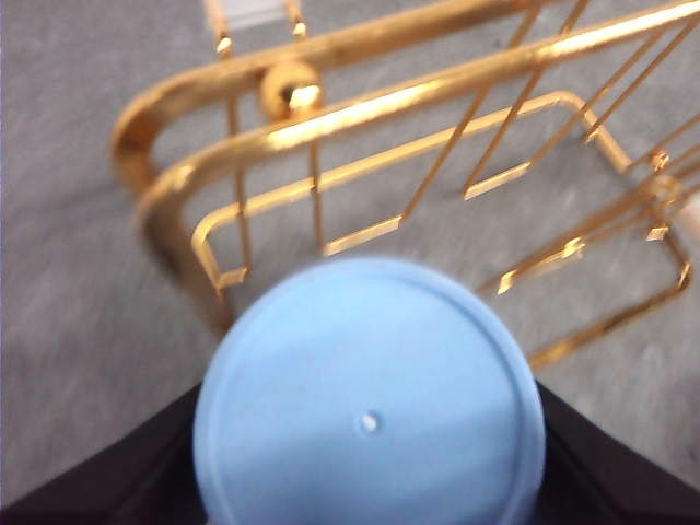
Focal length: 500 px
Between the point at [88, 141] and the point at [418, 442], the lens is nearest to the point at [418, 442].
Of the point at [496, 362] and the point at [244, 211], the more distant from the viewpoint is the point at [244, 211].
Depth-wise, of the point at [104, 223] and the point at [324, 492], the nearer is the point at [324, 492].
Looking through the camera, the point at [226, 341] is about 0.080 metres away.
